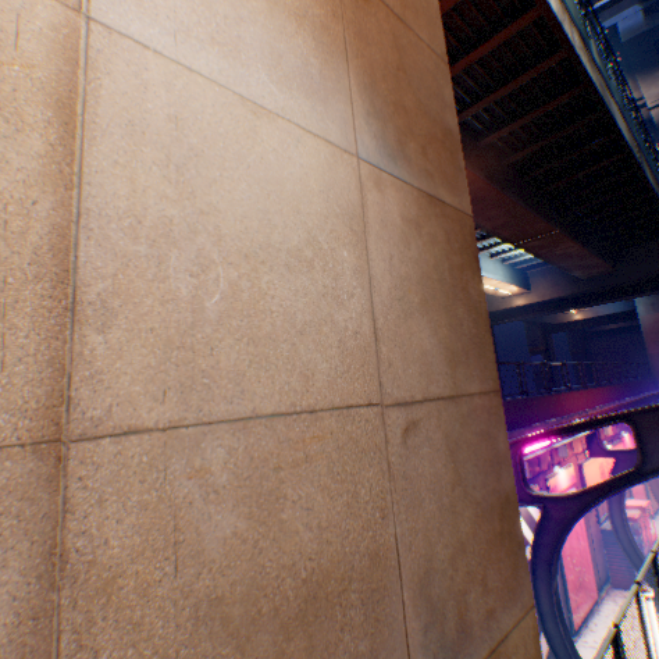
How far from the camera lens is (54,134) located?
149cm

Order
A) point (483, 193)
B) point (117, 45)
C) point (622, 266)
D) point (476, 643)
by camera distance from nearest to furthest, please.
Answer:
point (117, 45) < point (476, 643) < point (483, 193) < point (622, 266)

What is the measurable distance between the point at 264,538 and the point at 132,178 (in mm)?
1439

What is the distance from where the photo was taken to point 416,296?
9.38 feet

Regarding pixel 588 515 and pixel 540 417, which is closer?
pixel 540 417

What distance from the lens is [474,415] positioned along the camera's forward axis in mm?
3123

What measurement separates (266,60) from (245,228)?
0.98 meters

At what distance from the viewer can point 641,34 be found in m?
26.0

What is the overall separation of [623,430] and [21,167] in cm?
2743

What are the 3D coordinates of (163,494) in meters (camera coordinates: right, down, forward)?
(-0.54, 0.54, 1.56)

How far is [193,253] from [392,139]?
187 cm

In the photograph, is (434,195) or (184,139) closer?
(184,139)

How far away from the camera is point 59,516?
1348mm

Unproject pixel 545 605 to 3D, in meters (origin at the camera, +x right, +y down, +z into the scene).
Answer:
(4.90, 6.19, 10.05)

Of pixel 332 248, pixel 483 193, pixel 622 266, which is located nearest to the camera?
pixel 332 248

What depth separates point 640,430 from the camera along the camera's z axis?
8.82 meters

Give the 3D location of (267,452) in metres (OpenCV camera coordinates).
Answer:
(-0.24, 0.49, 1.86)

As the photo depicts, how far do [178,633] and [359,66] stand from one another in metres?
3.12

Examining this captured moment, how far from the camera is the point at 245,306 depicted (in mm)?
1906

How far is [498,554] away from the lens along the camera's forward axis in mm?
3009

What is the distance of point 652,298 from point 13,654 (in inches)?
1621

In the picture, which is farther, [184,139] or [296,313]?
[296,313]

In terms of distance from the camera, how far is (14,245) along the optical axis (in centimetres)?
137
